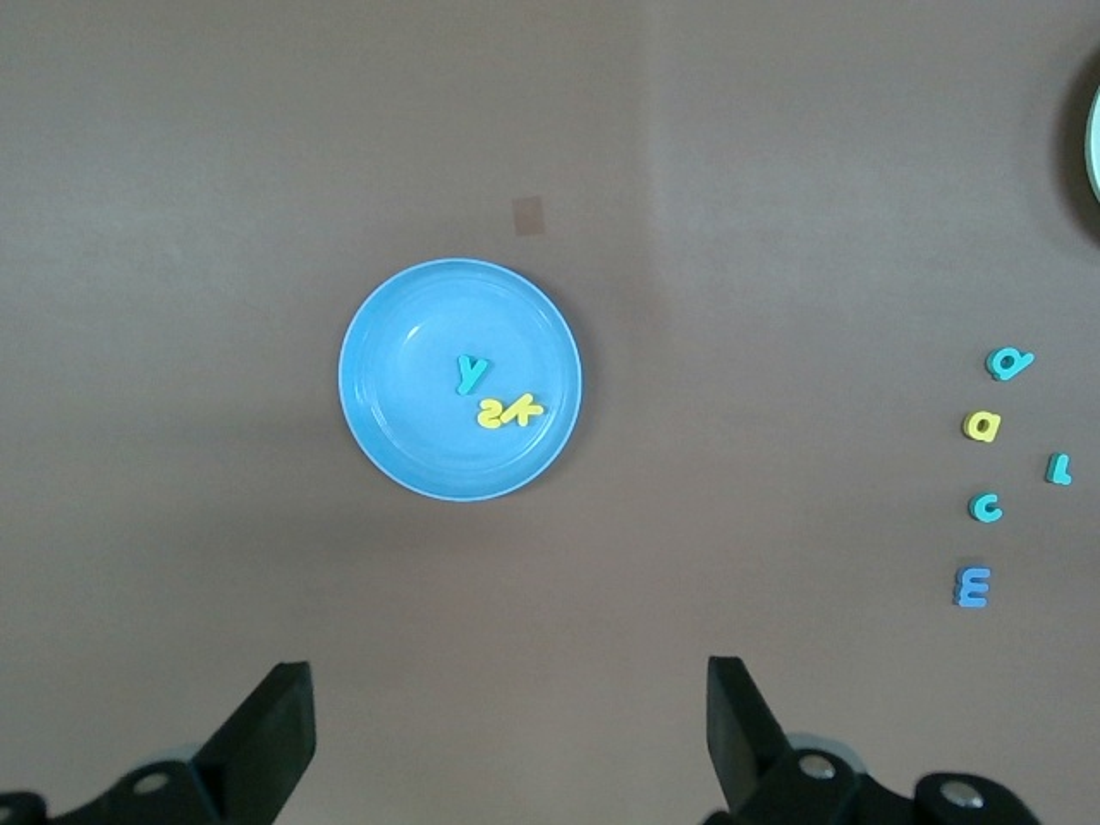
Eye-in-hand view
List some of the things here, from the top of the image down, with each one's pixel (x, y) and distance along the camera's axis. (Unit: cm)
1. blue plate: [420, 356]; 55.7 cm
2. blue letter: [1006, 363]; 55.3 cm
3. blue letter: [471, 370]; 55.4 cm
4. yellow letter: [525, 408]; 55.8 cm
5. yellow letter: [492, 409]; 55.9 cm
6. yellow letter: [983, 425]; 55.9 cm
7. blue letter: [1057, 473]; 56.2 cm
8. blue letter: [983, 507]; 56.8 cm
9. blue letter: [971, 588]; 57.6 cm

